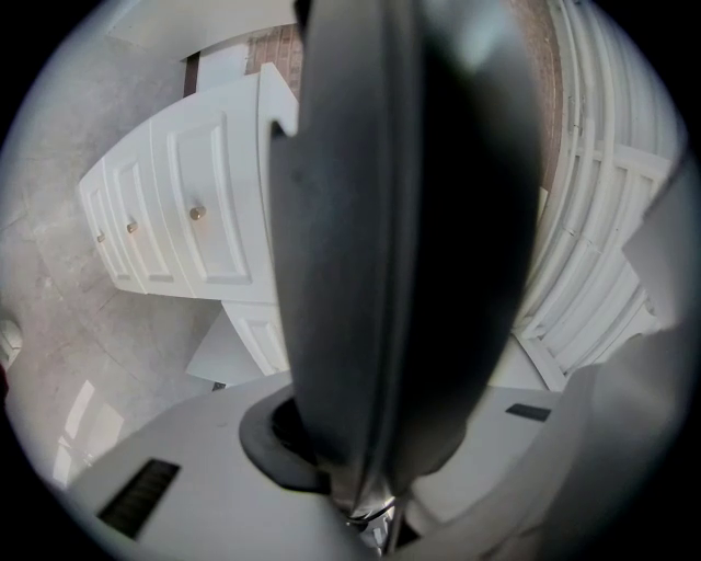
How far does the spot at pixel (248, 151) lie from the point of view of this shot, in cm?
17.5
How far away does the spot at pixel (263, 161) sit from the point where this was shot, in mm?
187
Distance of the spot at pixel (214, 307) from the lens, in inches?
37.8
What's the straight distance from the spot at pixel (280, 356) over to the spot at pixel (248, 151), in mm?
467
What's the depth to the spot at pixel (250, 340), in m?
0.374
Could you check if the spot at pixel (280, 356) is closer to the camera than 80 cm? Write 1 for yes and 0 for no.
1
